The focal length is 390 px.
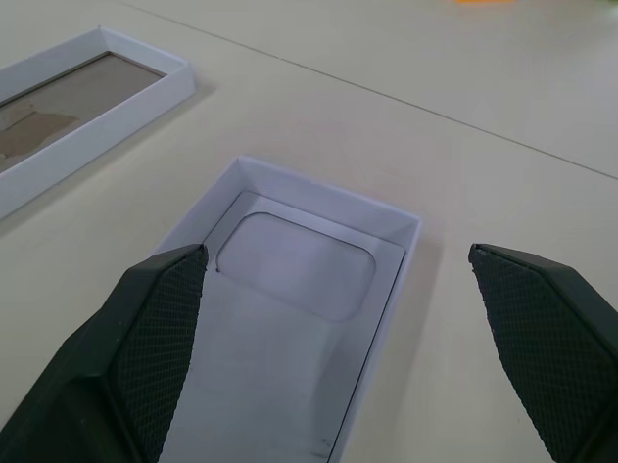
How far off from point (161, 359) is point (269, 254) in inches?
4.87

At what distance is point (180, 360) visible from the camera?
8.0cm

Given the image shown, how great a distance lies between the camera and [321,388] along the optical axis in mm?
149

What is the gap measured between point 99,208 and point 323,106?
0.521 feet

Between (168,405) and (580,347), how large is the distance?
0.074 metres

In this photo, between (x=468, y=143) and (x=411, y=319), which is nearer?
(x=411, y=319)

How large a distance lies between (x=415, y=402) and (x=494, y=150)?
0.178 m

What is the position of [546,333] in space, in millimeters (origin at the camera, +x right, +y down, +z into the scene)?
(44, 19, 72)

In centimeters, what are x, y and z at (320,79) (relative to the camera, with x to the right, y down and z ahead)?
(0.9, -11.5, 29.1)

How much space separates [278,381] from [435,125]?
0.199 meters

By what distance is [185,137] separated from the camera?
0.245 meters

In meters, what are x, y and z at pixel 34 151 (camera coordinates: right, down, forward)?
(-0.168, -0.049, 0.232)

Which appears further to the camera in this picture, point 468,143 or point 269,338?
point 468,143

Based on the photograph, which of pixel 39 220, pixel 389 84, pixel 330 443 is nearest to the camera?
pixel 330 443

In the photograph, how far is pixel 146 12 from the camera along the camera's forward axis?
0.347 m

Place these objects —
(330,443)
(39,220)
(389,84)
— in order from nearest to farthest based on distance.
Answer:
(330,443) < (39,220) < (389,84)

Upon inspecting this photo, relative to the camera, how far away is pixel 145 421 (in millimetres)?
64

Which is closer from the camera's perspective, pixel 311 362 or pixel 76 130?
pixel 311 362

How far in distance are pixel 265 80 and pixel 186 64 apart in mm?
57

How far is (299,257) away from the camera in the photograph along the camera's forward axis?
0.631 ft

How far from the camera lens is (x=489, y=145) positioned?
25.3 cm

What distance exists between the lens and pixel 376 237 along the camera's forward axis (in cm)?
20.0

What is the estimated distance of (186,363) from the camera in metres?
0.083
